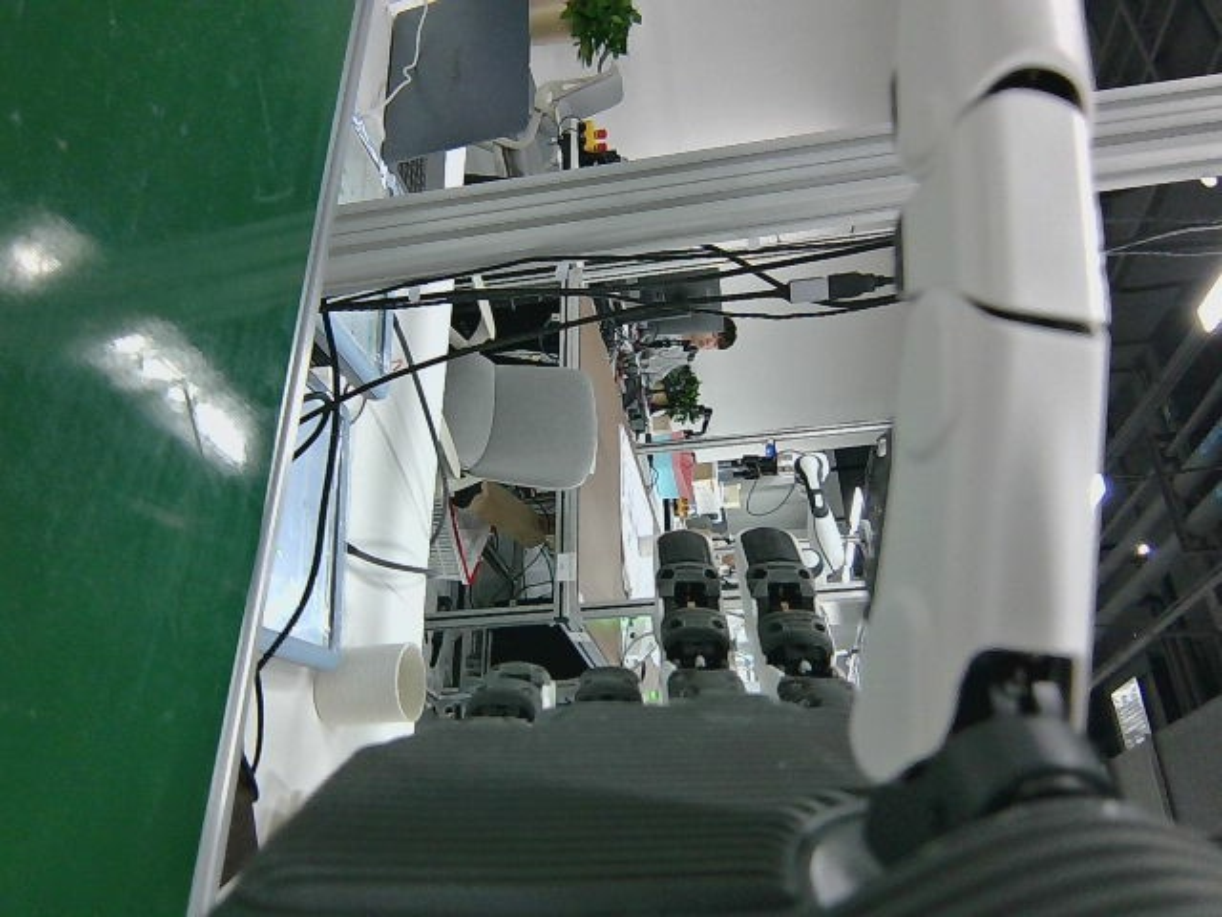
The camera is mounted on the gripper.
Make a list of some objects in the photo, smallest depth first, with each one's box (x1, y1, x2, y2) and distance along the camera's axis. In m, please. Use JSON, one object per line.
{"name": "white paper roll", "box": [313, 644, 426, 724], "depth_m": 0.911}
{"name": "white chair", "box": [441, 353, 598, 489], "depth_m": 2.061}

